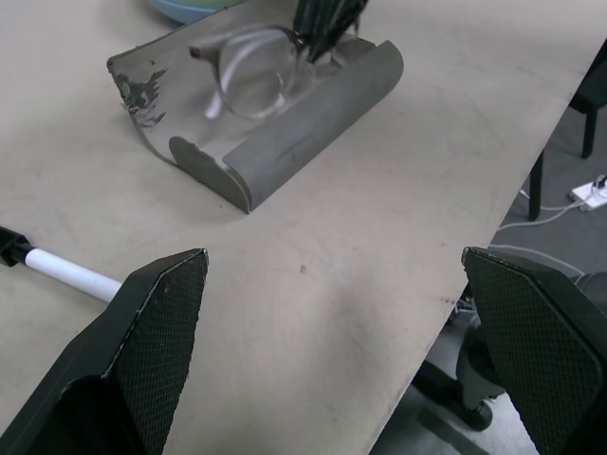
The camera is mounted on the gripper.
Q: How far is the point at <258, 351> from me, looking through this camera? Roughly is fine. Say it as you would aloud.
A: Six inches
Q: What's the distance to the point at <145, 57> from the camera position? Roughly is fine. Say it as you would aloud.
A: Eight inches
Q: What's the camera-distance offset of the point at <492, 211> beyond the point at <375, 373>? Roughly is fine. Say it as you would aloud.
A: Two inches
Q: What's the range from the camera to the case at <285, 142>? Roughly is fine. Say it as you would aloud.
A: Seven inches
Q: which one is more distant the point at <442, 267> or the point at <149, 267>
A: The point at <442, 267>
Q: What distance is the point at <160, 337> from the camera at? Roughly is fine. Say it as you would aloud.
A: Three inches
